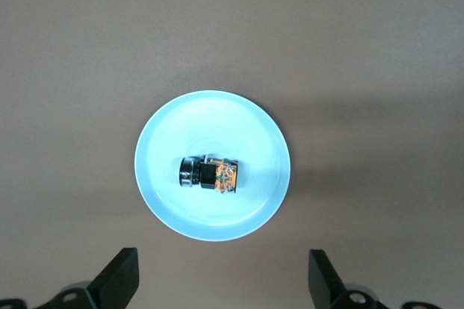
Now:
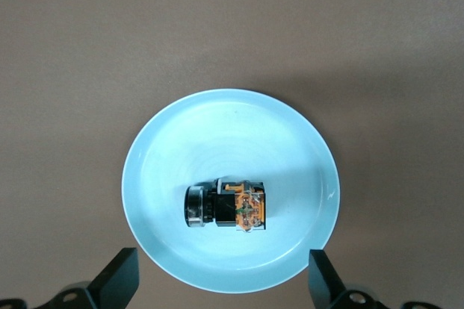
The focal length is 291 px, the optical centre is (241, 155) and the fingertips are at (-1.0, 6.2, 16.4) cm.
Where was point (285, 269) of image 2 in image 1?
[247, 225]
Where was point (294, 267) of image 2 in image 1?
[253, 224]
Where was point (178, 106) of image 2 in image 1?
[184, 99]
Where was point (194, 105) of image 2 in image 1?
[195, 100]
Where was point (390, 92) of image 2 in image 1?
[335, 113]
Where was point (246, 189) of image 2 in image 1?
[224, 162]
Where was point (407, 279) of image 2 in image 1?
[336, 240]
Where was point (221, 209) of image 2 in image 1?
[205, 174]
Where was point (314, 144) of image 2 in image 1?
[276, 138]
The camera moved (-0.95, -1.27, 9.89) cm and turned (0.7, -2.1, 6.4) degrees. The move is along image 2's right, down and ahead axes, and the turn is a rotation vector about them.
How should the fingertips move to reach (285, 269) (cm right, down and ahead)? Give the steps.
Match in image 1: (247, 225)
Lens distortion: small
Corrected for the turn = (247, 225) rotated by (-0.7, 2.1, -6.4) degrees = (266, 227)
Shift in y = 227 − 269 = -42 px
Pixels from centre = 227 − 155 = 72 px
Depth = (focal length × move down − pixels from centre × move ahead) ÷ shift = (291 × (-1.27) − 72 × 9.89) ÷ (-42) = (-369.57 − 712.08) ÷ (-42) = -1081.65 ÷ (-42) = 25.8 cm
Right of the camera = (x − centre x) × depth ÷ focal length = (285 − 241) × 25.8 ÷ 291 = 3.9 cm
Down from the camera = (y − centre y) × depth ÷ focal length = (269 − 155) × 25.8 ÷ 291 = 10.1 cm
Offset = (right, down, depth) − fingertips = (3.9, 10.1, 25.8) − (-1.0, 6.2, 16.4) = (4.9, 3.9, 9.4) cm
Would the fingertips close on that exact spot? no
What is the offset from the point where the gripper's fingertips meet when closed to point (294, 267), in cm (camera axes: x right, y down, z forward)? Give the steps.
Match in image 1: (253, 224)
Lens distortion: small
Corrected for the turn = (253, 224) rotated by (-0.7, 2.1, -6.4) degrees = (272, 226)
Shift in y = 226 − 267 = -41 px
Pixels from centre = 226 − 155 = 71 px
Depth = (focal length × move down − pixels from centre × move ahead) ÷ shift = (291 × (-1.27) − 71 × 9.89) ÷ (-41) = (-369.57 − 702.19) ÷ (-41) = -1071.76 ÷ (-41) = 26.1 cm
Right of the camera ≈ 4.7 cm
Down from the camera ≈ 10.2 cm
Offset = (right, down, depth) − fingertips = (4.7, 10.2, 26.1) − (-1.0, 6.2, 16.4) = (5.7, 4.0, 9.7) cm
Would the fingertips close on that exact spot? no
